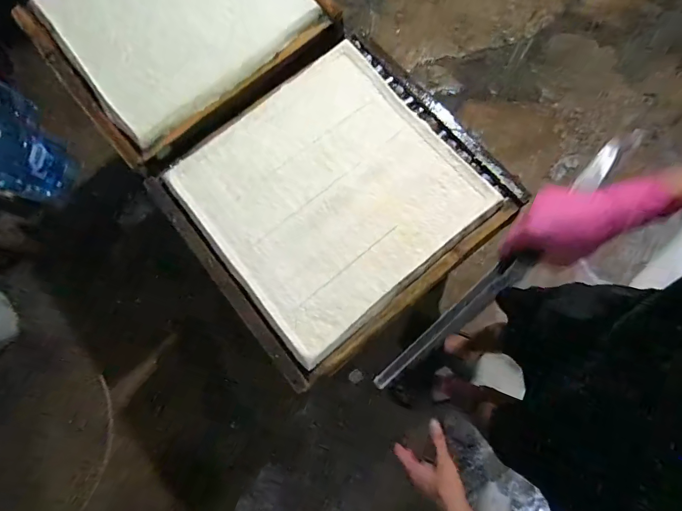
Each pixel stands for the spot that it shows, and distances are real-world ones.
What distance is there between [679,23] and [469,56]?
78.2cm

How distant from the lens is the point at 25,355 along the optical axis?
1.529 meters

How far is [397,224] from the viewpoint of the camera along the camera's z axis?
0.710 metres

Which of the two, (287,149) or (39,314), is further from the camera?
(39,314)

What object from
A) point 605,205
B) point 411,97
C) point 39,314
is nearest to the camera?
point 605,205

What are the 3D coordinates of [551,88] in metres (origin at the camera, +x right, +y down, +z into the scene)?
(0.834, -0.662, 1.504)

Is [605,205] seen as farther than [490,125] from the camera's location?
No

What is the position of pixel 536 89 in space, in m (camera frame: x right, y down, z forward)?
(0.778, -0.663, 1.512)

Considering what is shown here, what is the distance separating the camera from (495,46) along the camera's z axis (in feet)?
5.003

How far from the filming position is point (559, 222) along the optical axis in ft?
1.371

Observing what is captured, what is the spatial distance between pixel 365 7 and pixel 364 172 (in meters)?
1.268

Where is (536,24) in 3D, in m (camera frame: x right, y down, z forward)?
(0.772, -0.914, 1.505)

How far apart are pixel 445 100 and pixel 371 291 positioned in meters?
1.139

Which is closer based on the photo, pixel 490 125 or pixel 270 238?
pixel 270 238

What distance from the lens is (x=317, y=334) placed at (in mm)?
665

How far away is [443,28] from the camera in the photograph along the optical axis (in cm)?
159.8

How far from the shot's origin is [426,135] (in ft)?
2.462

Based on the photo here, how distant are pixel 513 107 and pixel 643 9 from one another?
64.4cm

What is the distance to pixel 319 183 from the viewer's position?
73.9 centimetres

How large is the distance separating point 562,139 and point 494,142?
241 mm

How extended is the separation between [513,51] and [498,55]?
0.194 ft

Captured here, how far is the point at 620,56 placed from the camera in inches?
60.40

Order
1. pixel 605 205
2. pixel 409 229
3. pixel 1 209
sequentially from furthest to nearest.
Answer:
1. pixel 1 209
2. pixel 409 229
3. pixel 605 205
